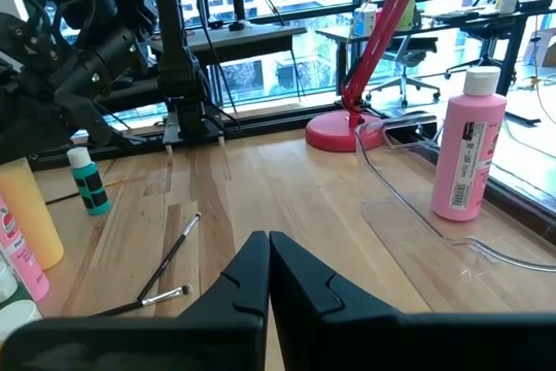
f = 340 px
Q1. In which direction, left or right, would the pink paint bottle located at <477, 108> travel across the frame if it were brought toward the middle?
A1. Left.

Q2. If this shot were displayed mirrored, like a selfie preview, is the pink paint bottle located at <477, 108> on the left or right of the yellow bottle located at <12, 176>?
A2. Left.

Q3. Suppose a robot drags the yellow bottle located at <12, 176> a little to the right. Relative to the image, is that toward the centre or away from the centre?
A3. Toward the centre.

